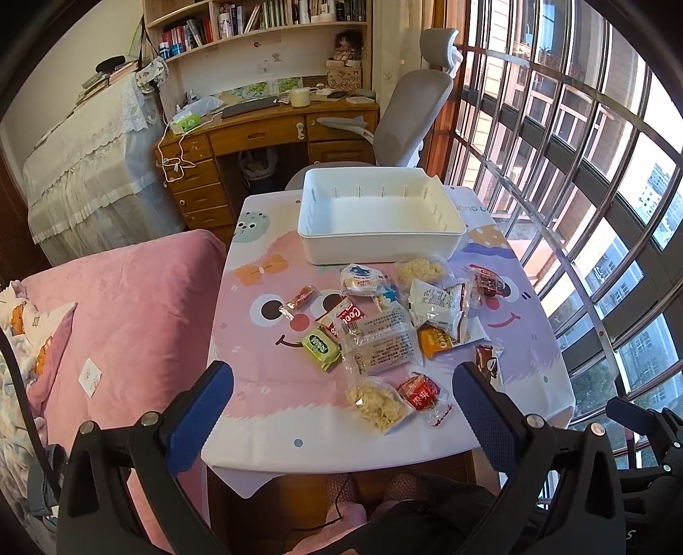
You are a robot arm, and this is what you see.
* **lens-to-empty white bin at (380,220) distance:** 599 millimetres
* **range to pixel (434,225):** 583 millimetres
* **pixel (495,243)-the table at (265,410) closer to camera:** The table at (265,410)
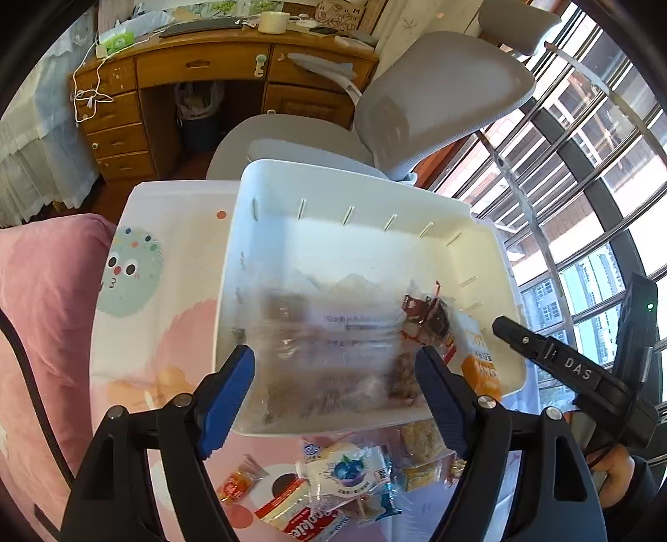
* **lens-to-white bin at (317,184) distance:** 269 millimetres
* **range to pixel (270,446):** 212 millimetres
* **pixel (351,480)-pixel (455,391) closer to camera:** Pixel (455,391)
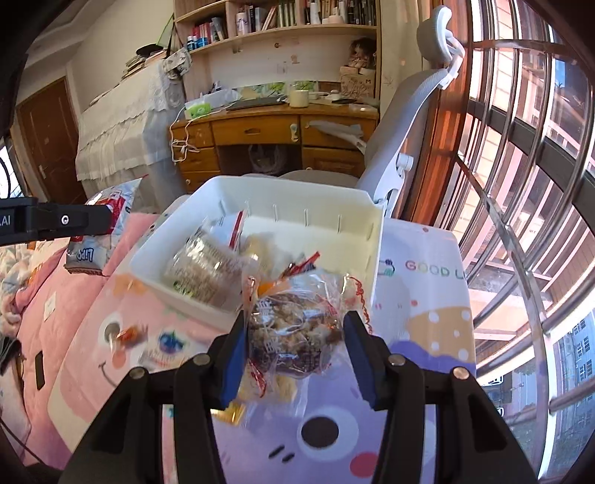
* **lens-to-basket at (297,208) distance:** 393 millimetres
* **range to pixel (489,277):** 995 millimetres
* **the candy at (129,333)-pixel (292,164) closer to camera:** The candy at (129,333)
